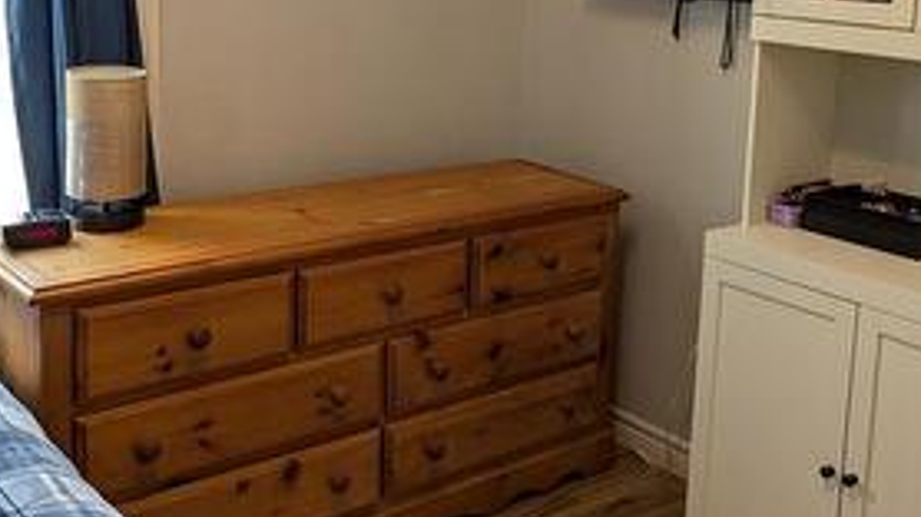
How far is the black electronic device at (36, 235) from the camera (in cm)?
230.7
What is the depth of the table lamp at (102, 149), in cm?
241.4
